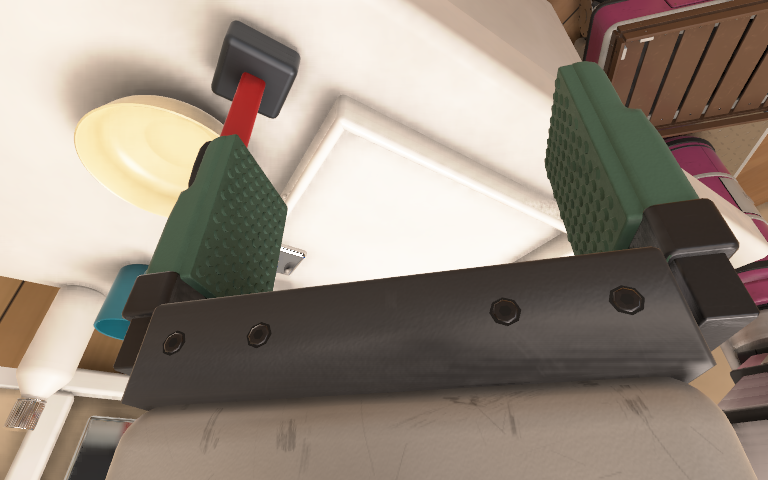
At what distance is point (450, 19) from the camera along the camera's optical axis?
322 millimetres

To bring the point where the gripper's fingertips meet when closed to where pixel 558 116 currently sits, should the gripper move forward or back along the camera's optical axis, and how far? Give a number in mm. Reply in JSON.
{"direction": "back", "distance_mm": 21}

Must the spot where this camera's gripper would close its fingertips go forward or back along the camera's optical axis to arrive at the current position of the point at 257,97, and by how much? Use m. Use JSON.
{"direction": "forward", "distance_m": 0.158}

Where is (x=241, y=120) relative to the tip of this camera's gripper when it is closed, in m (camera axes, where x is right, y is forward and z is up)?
(-0.102, 0.138, 0.052)

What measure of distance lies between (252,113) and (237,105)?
11 millimetres

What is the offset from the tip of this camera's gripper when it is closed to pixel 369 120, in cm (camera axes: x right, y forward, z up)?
(-1.7, 21.8, 7.7)

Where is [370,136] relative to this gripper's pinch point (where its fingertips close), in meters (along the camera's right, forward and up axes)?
(-0.016, 0.213, 0.061)

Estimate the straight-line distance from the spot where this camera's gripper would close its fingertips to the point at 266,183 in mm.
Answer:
48

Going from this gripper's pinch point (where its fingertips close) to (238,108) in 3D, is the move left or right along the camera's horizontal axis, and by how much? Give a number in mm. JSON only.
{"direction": "left", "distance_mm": 106}

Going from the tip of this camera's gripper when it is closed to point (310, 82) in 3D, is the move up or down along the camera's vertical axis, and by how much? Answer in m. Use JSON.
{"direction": "up", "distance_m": 0.107}

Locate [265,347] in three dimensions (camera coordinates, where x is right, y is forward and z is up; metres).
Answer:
(-0.021, 0.068, -0.019)

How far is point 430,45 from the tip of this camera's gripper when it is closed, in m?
0.224

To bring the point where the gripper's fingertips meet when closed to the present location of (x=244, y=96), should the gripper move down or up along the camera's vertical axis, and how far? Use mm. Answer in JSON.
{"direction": "up", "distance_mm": 74}

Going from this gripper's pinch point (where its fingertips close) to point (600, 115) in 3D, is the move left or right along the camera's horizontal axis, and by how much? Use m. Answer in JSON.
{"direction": "right", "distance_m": 0.045}

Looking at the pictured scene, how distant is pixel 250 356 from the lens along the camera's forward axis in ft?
0.224

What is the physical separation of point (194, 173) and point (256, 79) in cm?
10.8

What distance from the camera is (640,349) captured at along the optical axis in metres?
0.054

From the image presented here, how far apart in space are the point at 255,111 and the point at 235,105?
0.014 meters

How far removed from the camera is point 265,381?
0.065 metres

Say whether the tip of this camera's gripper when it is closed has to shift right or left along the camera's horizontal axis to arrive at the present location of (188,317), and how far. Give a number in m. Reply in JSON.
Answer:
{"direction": "left", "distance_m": 0.043}
